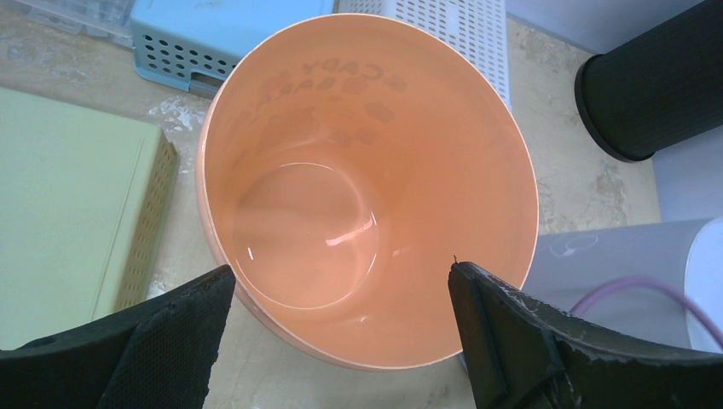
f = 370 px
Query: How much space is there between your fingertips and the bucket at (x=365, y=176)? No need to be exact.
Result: 34 centimeters
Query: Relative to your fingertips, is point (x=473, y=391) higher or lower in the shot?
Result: lower
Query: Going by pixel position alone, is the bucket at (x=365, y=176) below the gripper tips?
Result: no
